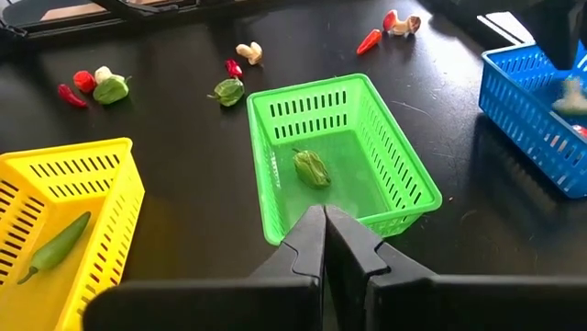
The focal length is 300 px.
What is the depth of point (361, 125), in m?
0.294
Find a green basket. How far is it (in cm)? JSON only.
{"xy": [344, 157], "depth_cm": 29.1}
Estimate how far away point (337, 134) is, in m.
0.310
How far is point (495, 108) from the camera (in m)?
0.292
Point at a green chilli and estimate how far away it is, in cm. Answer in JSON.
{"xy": [55, 245], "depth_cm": 23.7}
